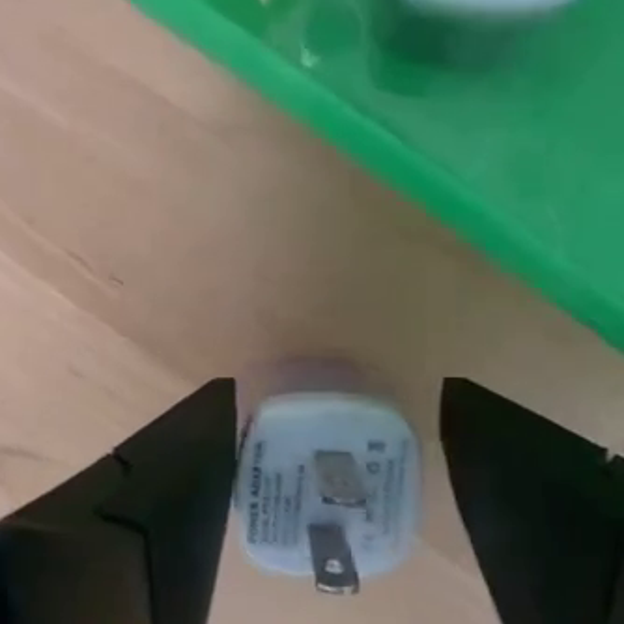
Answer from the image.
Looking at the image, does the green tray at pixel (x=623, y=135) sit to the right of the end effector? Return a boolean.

true

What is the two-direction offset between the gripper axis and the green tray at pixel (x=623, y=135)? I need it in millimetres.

The gripper should go 58 millimetres right and 44 millimetres up.

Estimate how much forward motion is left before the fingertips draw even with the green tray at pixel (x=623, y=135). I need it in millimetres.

28 millimetres forward.

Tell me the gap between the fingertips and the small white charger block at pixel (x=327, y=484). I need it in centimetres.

Estimated at 1.5 centimetres.

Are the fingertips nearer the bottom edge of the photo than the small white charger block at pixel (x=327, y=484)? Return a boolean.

False.

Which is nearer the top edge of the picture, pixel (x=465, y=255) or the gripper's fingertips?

Pixel (x=465, y=255) is nearer the top of the picture than the gripper's fingertips.

